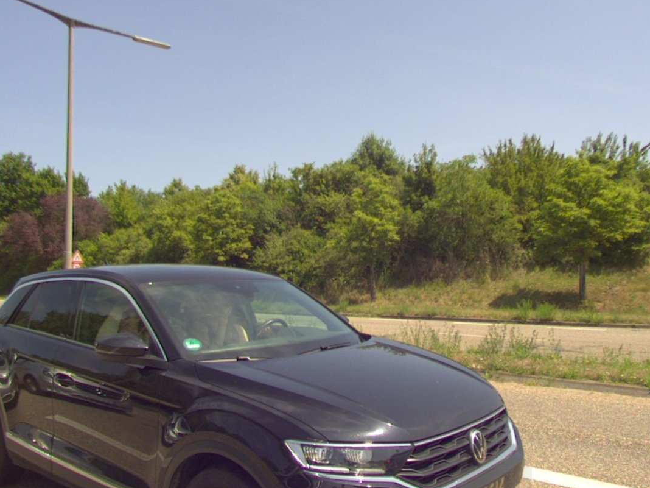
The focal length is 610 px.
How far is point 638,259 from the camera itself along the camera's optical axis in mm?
30509

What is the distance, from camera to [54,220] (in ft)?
157

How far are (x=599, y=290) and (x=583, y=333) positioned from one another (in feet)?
43.5

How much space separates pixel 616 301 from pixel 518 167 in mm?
9608

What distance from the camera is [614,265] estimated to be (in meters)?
29.9

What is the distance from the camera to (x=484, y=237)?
105ft

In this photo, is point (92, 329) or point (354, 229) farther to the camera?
point (354, 229)

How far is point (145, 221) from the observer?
49.8m

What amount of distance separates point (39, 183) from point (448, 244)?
3601 centimetres

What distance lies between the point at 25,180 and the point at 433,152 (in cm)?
3483

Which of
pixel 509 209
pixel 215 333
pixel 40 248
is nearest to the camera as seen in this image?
pixel 215 333

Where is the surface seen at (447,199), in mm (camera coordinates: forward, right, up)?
(29866, 5987, 2108)

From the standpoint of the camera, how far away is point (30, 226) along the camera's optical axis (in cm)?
4703

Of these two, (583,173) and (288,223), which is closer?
(583,173)

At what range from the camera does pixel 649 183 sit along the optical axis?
33.6 meters

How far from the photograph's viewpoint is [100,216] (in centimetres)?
4927

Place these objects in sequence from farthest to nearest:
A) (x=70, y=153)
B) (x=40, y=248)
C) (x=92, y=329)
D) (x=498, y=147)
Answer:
(x=40, y=248) → (x=498, y=147) → (x=70, y=153) → (x=92, y=329)

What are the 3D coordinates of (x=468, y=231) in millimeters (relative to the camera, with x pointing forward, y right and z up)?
(30041, 7022, 557)

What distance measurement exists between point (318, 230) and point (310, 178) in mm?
3205

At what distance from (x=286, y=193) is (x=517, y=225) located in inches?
698

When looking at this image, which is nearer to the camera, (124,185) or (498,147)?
(498,147)

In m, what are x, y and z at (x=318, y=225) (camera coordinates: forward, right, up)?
(36.52, -0.38, 1.10)

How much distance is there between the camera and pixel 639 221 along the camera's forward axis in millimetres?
24632
